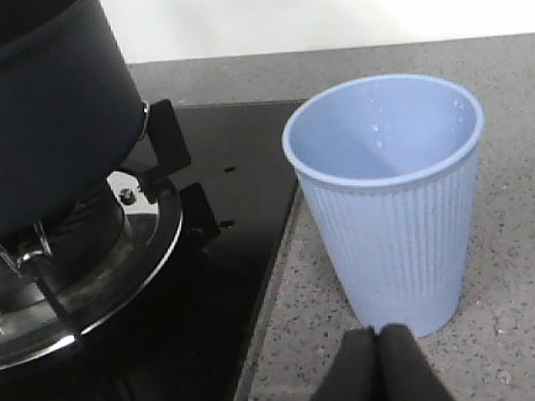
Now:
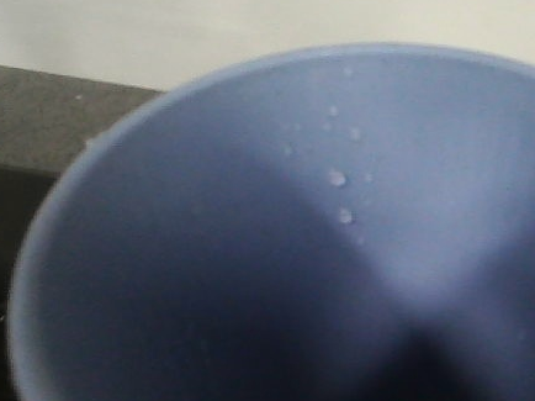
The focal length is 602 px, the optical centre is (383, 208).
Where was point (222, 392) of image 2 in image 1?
on the gripper
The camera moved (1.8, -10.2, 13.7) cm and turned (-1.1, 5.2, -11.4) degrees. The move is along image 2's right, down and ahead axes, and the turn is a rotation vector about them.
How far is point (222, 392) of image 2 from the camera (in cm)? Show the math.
Match in image 1: it moves with the camera, so can't triangulate
Depth ≈ 8.9 cm
